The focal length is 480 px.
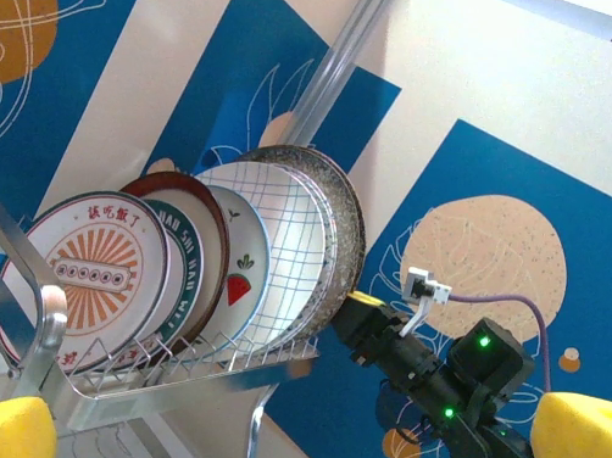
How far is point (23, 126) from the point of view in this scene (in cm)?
52.2

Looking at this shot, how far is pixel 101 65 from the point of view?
554mm

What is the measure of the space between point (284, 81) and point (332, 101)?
11.3 cm

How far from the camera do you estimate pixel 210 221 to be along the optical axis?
0.461m

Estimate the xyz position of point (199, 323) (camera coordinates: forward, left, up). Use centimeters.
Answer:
(42.4, 9.6, -8.5)

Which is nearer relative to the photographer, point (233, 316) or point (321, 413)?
point (233, 316)

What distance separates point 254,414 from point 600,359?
480mm

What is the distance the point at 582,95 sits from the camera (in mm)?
707

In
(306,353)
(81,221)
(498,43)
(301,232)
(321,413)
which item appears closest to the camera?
(81,221)

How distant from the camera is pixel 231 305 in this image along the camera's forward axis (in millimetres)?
500

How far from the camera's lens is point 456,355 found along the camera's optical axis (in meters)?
0.511

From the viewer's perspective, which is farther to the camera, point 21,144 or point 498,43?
point 498,43

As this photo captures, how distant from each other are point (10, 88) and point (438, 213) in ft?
2.004

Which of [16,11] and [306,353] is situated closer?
[16,11]

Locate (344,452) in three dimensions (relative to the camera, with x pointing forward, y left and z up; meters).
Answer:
(0.799, -0.064, -0.377)

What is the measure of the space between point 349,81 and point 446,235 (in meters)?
0.331

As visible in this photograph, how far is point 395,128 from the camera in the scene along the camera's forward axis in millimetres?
829

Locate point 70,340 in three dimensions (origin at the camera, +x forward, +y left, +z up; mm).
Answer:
(397, 202, -95)

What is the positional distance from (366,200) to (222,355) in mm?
443

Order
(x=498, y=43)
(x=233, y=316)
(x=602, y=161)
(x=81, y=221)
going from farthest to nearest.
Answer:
(x=498, y=43) > (x=602, y=161) > (x=233, y=316) > (x=81, y=221)

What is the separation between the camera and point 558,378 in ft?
2.220

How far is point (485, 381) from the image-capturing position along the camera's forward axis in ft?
1.617

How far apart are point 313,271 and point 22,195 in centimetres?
36.5
